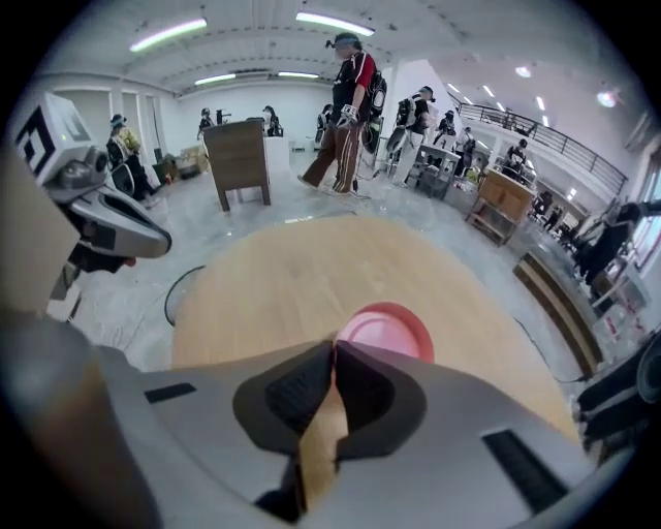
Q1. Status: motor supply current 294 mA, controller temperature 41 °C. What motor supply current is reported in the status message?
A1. The reported motor supply current is 294 mA.

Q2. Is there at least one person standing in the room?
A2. Yes, at least one person is standing in the room.

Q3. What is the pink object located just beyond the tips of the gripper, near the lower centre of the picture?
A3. It is a round pink dish resembling a plate or shallow bowl.

Q4. Which is the more faraway one, the point at (x=347, y=318) or the point at (x=313, y=287)?
A4. the point at (x=313, y=287)

Q5. How far is the point at (x=194, y=268) from me, looking through this camera?
A5. 75.8 cm

Q6. Can you tell me whether the point at (x=207, y=309) or the point at (x=252, y=182) is closer to the camera?
A6. the point at (x=207, y=309)

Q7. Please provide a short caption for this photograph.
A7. Gripper view of a busy indoor workspace

Q8. I'm trying to tell which is farther from the camera, the point at (x=277, y=213) or the wooden table at (x=280, y=278).
A8. the point at (x=277, y=213)

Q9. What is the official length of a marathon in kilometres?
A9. 42.195 kilometres

